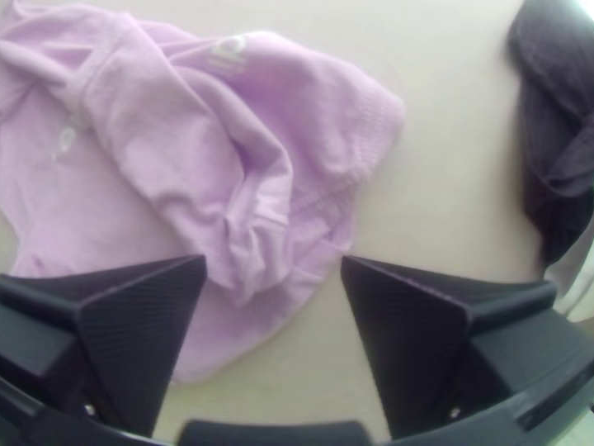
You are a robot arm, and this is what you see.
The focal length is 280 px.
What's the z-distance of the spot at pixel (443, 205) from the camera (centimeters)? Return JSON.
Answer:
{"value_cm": 13.9}
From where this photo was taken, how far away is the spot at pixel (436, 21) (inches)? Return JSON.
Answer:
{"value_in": 5.0}
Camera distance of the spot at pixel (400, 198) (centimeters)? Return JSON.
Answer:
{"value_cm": 14.1}
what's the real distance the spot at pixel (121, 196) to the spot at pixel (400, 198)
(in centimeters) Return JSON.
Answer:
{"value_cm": 16.8}
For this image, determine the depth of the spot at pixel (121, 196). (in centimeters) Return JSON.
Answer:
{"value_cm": 15.8}
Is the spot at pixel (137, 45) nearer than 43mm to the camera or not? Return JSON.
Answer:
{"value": false}
